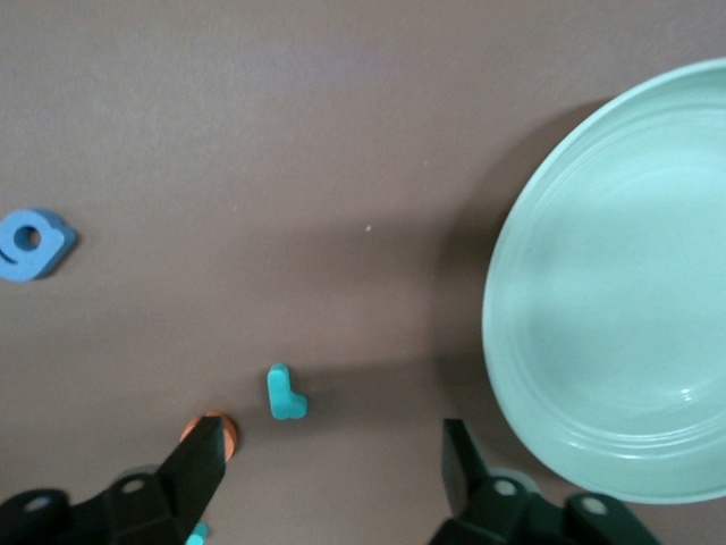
Euclidean distance to the green plate located at (606, 290) from fingertips: 14.2 cm
